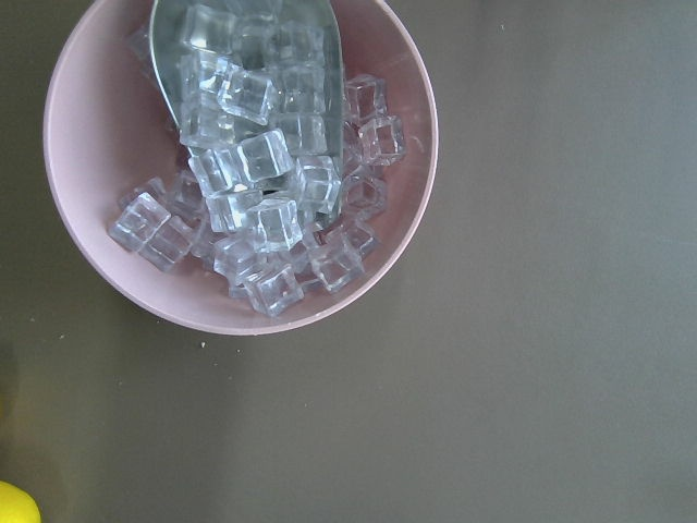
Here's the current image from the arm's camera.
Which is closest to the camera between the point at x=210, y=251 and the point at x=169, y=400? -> The point at x=210, y=251 is nearer.
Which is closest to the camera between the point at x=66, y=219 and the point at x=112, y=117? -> The point at x=66, y=219 is nearer.
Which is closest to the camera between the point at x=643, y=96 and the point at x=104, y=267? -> The point at x=104, y=267 is nearer.
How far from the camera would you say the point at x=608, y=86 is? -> Approximately 35.5 centimetres.
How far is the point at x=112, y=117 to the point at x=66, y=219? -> Approximately 7.5 centimetres.
